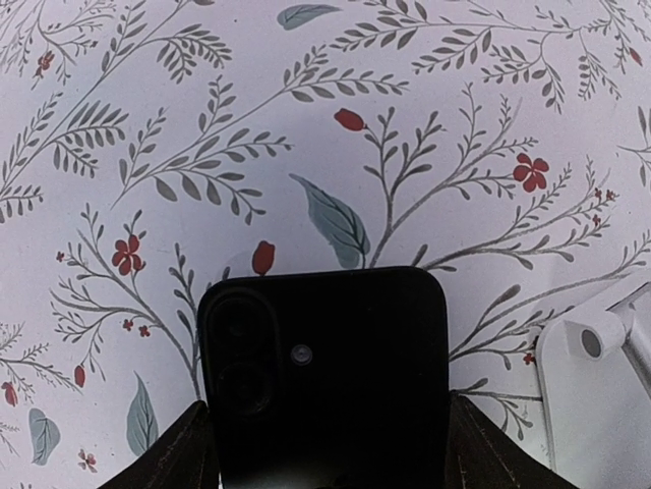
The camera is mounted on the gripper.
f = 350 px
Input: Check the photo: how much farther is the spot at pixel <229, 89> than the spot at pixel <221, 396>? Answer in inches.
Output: 0.9 inches
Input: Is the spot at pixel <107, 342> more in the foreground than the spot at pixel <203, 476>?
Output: nope
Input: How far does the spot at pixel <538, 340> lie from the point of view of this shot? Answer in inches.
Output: 3.7 inches
